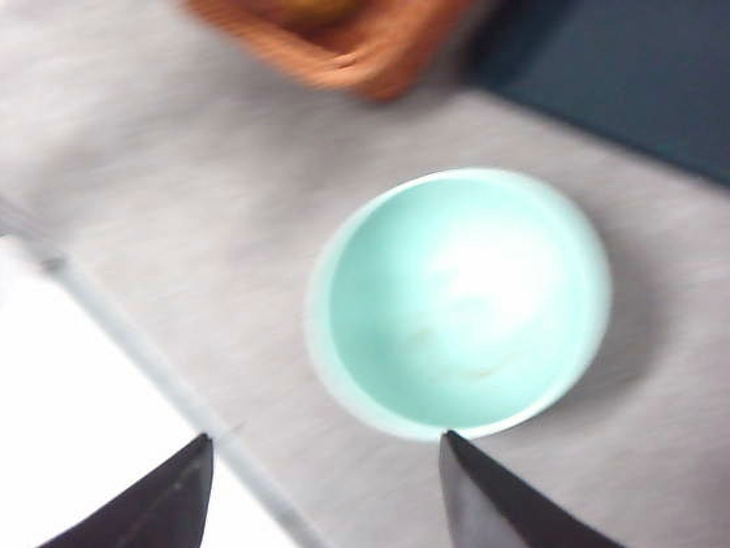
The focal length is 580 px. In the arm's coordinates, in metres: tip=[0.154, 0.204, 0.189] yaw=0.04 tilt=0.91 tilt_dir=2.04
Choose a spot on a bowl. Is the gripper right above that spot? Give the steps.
Bowl: at (457, 315)
Spot straight below the gripper: (503, 521)
Error right in the image ≈ -0.010 m
Error up in the image ≈ 0.099 m
Image right, in the arm's axes = (cos(yaw), sin(yaw)) = (cos(0.04), sin(0.04)) = (0.999, 0.040)
Image up, in the arm's axes = (-sin(yaw), cos(yaw)) = (-0.040, 0.999)
Move = error right × image right + error up × image up = -0.010 × (0.999, 0.040) + 0.099 × (-0.040, 0.999) = (-0.014, 0.099) m
New position = tip + move = (0.154, 0.204) + (-0.014, 0.099) = (0.140, 0.303) m
Length of the move = √((-0.014)² + 0.099²) = 0.100 m
Lined up (within 0.02 m)? 0.100 ≥ 0.02, so no
